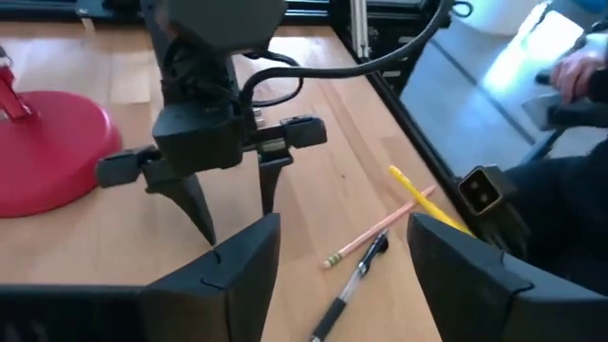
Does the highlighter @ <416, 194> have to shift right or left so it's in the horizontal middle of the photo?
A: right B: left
B
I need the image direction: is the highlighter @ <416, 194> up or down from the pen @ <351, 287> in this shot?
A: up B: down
A
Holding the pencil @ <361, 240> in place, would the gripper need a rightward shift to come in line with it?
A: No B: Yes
B
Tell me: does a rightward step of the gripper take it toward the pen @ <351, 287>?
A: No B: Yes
B
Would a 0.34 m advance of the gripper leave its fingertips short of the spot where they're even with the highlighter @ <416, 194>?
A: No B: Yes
A
